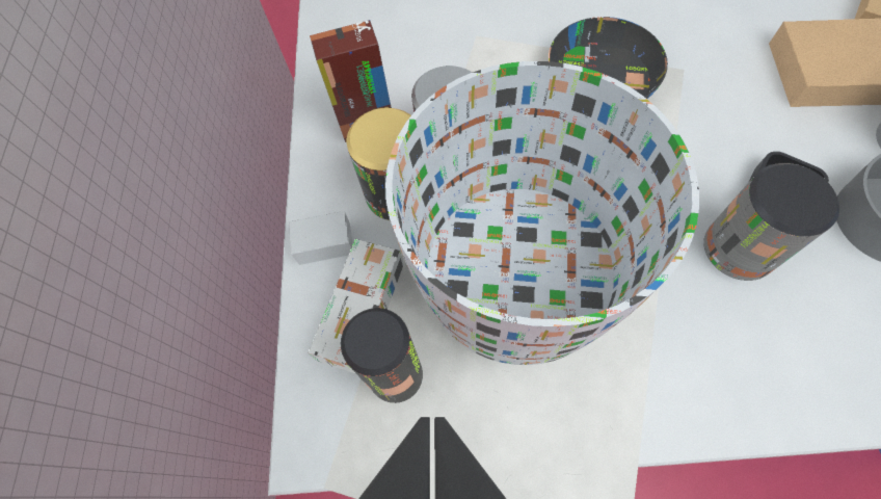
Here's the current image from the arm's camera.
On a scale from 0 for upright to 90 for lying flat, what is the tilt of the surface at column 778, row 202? 90 deg
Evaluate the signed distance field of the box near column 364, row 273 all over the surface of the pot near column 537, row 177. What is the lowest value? 17 mm
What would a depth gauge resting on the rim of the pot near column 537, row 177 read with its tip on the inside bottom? 175 mm
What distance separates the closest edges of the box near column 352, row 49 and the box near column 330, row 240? 112 mm
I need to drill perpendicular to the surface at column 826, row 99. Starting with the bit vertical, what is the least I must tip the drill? 90 deg
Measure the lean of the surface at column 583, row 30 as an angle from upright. 19 deg
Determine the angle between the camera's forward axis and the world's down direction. 25 deg
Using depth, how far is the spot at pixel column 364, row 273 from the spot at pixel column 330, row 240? 58 mm
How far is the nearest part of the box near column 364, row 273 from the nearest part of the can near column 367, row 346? 5 mm
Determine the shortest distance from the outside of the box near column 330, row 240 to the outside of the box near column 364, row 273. 8 mm
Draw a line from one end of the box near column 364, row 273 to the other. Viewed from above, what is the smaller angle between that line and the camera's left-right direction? 73 deg
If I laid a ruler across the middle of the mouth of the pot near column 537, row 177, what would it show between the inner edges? 223 mm
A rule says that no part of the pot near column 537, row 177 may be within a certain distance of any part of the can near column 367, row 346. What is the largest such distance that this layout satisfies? 27 mm
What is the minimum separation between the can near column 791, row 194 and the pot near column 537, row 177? 83 mm
